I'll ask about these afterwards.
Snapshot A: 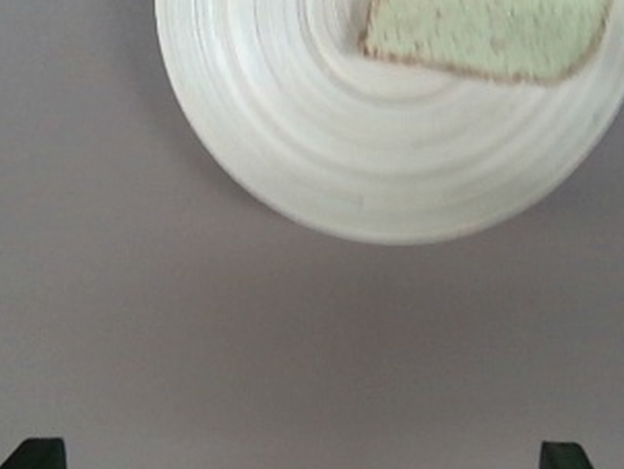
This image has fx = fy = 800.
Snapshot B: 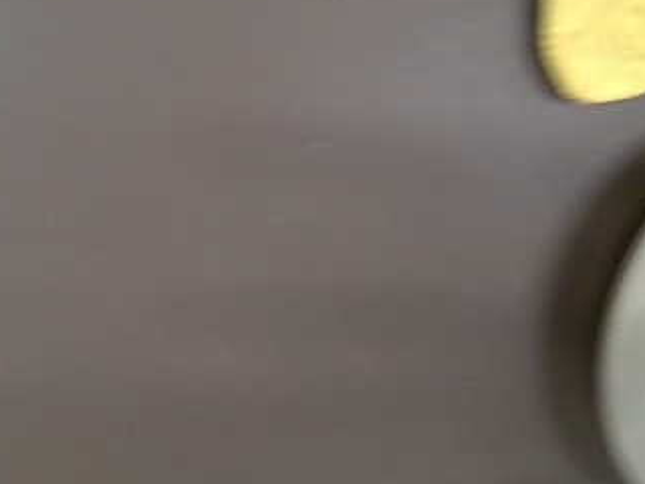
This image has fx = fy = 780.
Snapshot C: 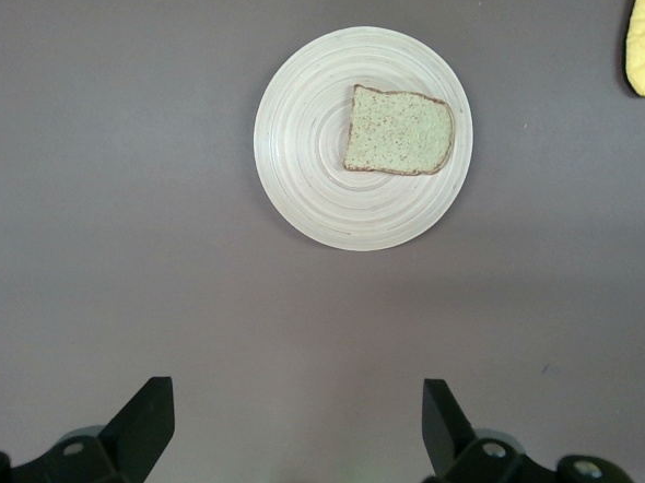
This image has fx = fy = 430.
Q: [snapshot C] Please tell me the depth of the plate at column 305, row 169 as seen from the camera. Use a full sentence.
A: Along the camera's viewing axis, the plate at column 305, row 169 is 61.6 centimetres out.
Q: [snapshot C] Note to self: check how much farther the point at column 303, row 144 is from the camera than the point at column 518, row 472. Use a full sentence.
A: Along the optical axis, the point at column 303, row 144 is offset behind the point at column 518, row 472 by 51.4 centimetres.
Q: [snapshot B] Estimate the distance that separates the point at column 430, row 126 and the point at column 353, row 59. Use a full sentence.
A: A string stretched from the point at column 430, row 126 to the point at column 353, row 59 would measure 6.1 centimetres.
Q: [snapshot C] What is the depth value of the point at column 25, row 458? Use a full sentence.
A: The camera depth at the point at column 25, row 458 is 73.0 centimetres.
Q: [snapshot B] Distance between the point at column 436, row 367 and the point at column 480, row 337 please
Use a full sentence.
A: The Euclidean distance from the point at column 436, row 367 to the point at column 480, row 337 measures 3.5 centimetres.
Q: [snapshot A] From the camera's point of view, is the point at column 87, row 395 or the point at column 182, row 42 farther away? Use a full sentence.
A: Looking at the point at column 182, row 42 and the point at column 87, row 395, the one further back is the point at column 87, row 395.
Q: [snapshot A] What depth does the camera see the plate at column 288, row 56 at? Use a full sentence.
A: By my estimate, the plate at column 288, row 56 is 49.8 centimetres from the camera.
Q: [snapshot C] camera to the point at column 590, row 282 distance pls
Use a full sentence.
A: The distance from the camera to the point at column 590, row 282 comes out to 64.0 centimetres.
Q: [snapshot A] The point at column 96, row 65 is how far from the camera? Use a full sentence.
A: The estimated depth of the point at column 96, row 65 from the camera is 50.6 centimetres.
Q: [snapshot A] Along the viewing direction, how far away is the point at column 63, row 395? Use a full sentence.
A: The estimated depth of the point at column 63, row 395 from the camera is 58.2 centimetres.
